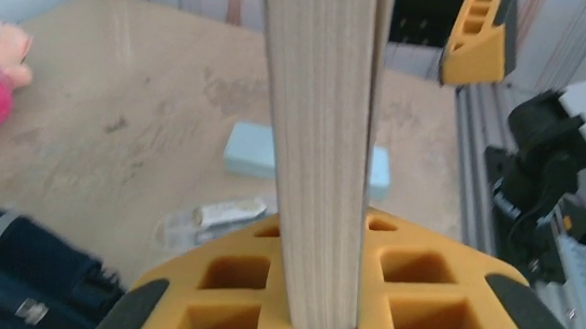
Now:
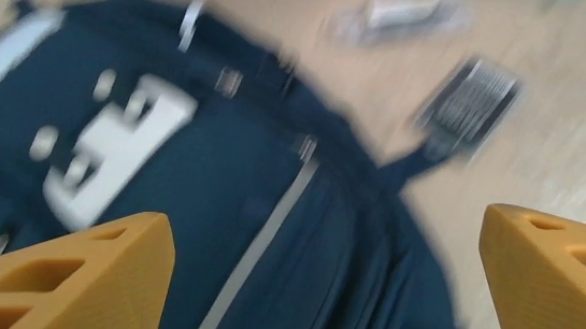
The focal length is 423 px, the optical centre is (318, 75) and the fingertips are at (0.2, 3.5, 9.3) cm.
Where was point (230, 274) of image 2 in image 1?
out of view
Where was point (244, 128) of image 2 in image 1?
out of view
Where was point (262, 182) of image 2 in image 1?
out of view
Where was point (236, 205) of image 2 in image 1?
out of view
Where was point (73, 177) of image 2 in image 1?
out of view
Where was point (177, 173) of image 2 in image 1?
out of view
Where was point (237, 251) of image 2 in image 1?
out of view
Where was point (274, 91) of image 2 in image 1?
[94, 308]
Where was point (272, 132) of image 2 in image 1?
out of view
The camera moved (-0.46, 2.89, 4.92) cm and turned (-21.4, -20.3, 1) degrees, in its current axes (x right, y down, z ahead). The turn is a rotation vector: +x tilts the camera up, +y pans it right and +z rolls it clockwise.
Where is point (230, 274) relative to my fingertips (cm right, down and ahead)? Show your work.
Same point in image 1: out of view, so can't triangulate
Estimated depth ≈ 24.3 cm
Right of the camera = (x - centre x) × depth / focal length = (230 - 318) × 24.3 / 423 = -5.1 cm
Down from the camera = (y - centre y) × depth / focal length = (274 - 75) × 24.3 / 423 = 11.4 cm
From the fingertips = (right, down, depth) - fingertips = (-5.1, 11.4, 24.3) - (0.2, 3.5, 9.3) = (-5.3, 7.9, 15.0) cm
Between the fingers? no
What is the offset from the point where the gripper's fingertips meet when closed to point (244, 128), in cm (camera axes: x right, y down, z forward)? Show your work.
Same point in image 1: out of view, so can't triangulate
Estimated depth ≈ 29.6 cm
Right of the camera = (x - centre x) × depth / focal length = (244 - 318) × 29.6 / 423 = -5.2 cm
Down from the camera = (y - centre y) × depth / focal length = (128 - 75) × 29.6 / 423 = 3.7 cm
From the fingertips = (right, down, depth) - fingertips = (-5.2, 3.7, 29.6) - (0.2, 3.5, 9.3) = (-5.4, 0.2, 20.3) cm
Between the fingers? no
